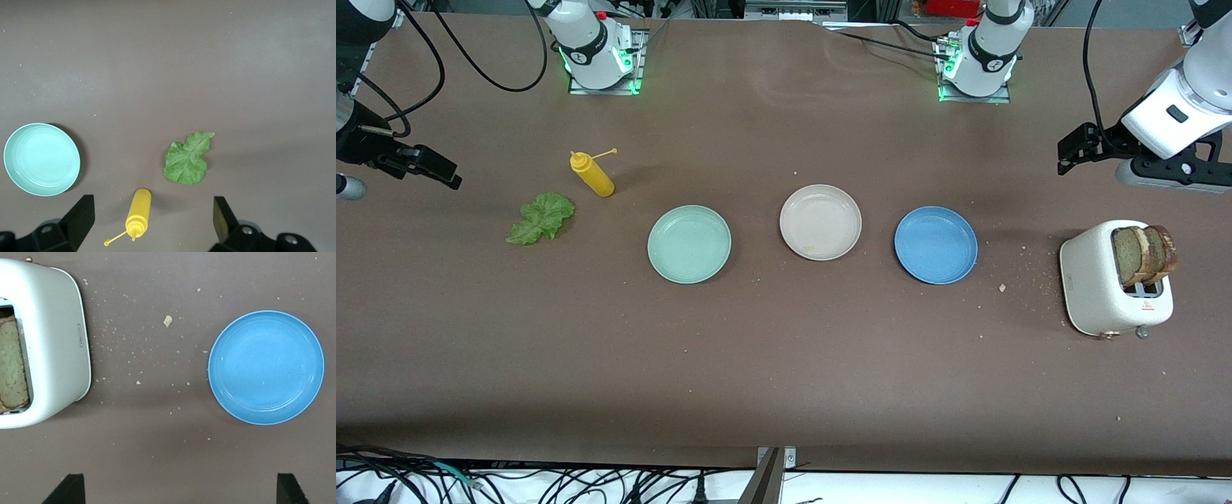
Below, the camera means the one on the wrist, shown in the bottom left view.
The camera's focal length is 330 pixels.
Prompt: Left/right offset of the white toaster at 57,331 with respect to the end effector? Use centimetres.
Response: That's 19.1 centimetres to the left.

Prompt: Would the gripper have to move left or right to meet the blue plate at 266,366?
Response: Easy: right.

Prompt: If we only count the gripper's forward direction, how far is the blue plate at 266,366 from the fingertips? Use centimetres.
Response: That'd be 41.4 centimetres.

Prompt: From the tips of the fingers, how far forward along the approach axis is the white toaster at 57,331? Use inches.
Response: Looks like 11.6 inches.

